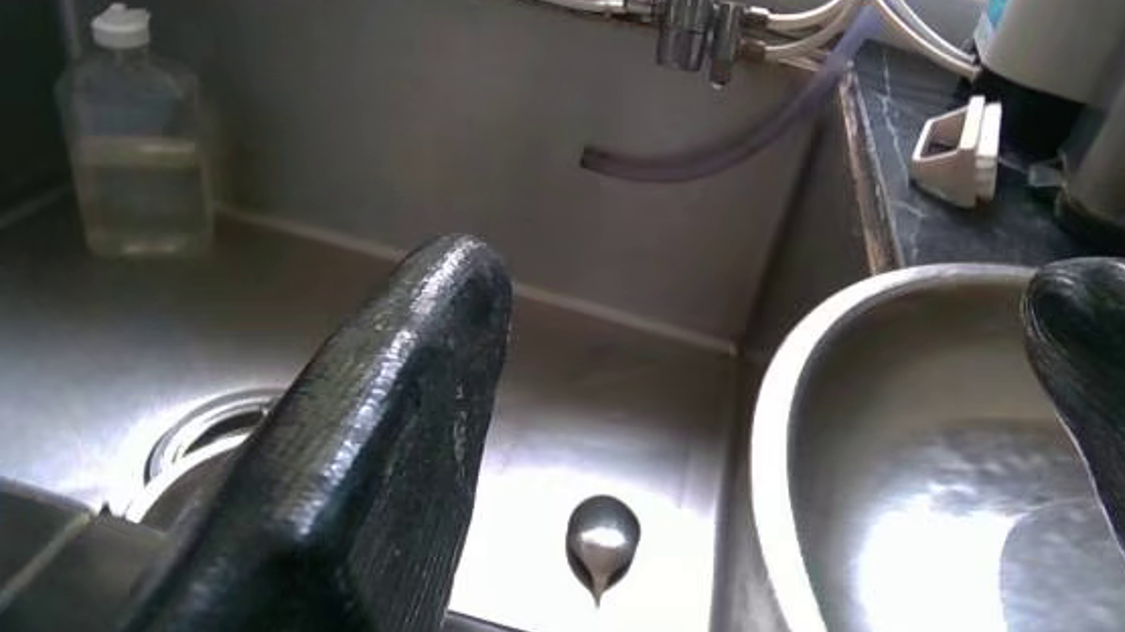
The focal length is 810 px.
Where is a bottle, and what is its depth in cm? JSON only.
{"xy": [132, 118], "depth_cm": 53.0}
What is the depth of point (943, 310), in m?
0.185
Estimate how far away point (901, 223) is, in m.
0.312
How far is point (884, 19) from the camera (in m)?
0.465
